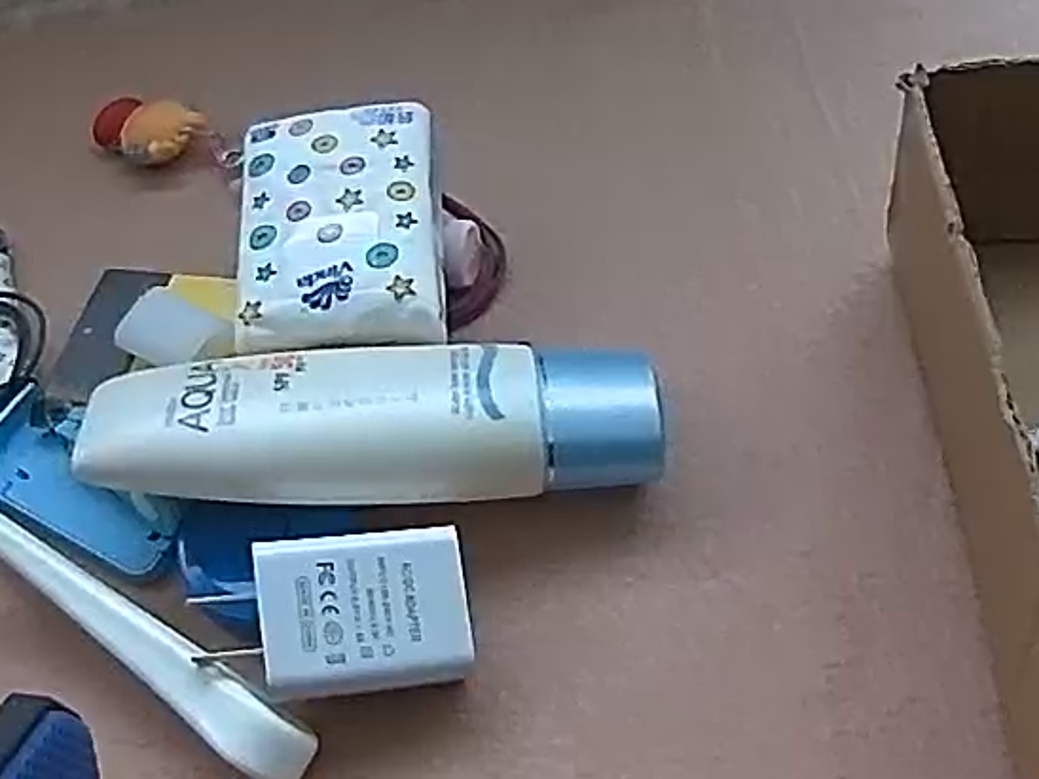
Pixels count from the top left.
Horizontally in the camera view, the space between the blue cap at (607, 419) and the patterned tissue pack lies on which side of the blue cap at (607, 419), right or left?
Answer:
left
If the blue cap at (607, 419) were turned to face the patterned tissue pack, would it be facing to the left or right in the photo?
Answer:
left
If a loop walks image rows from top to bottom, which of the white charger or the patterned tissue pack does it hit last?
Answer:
the white charger
